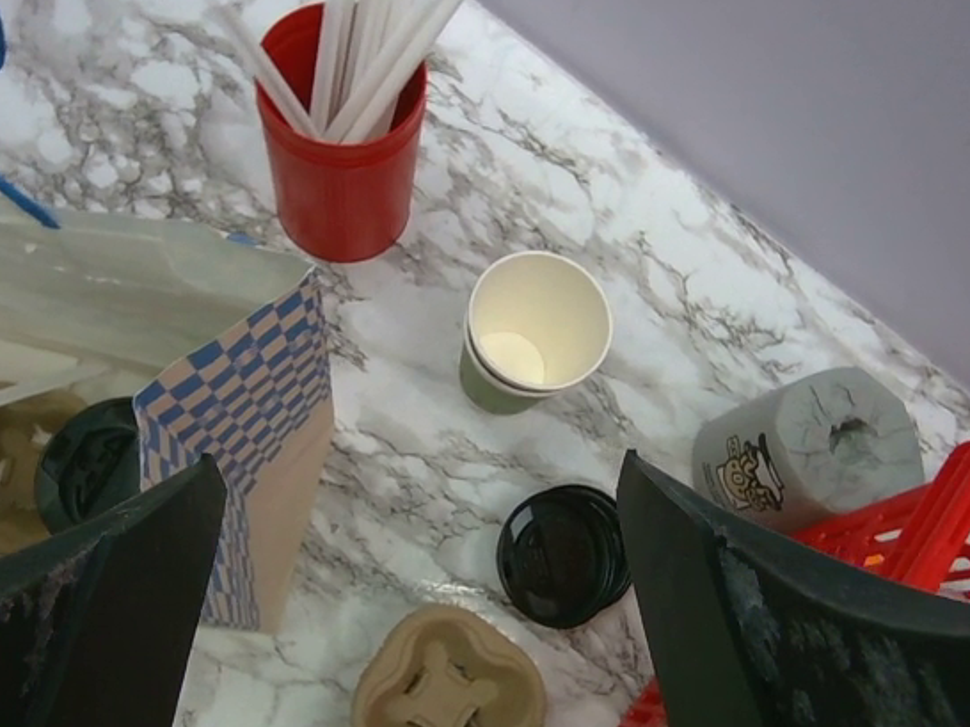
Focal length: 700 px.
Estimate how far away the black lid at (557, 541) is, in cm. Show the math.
True size ~ 9.3 cm
Edge pixels: (547, 491), (575, 627)
Size in pixels = sqrt((575 - 547)**2 + (627 - 491)**2) = 139 px
Depth = focal length * true size / size in pixels = 700 * 9.3 / 139 = 46.8 cm
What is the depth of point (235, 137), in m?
0.565
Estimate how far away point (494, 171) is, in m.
0.590
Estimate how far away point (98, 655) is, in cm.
9.6
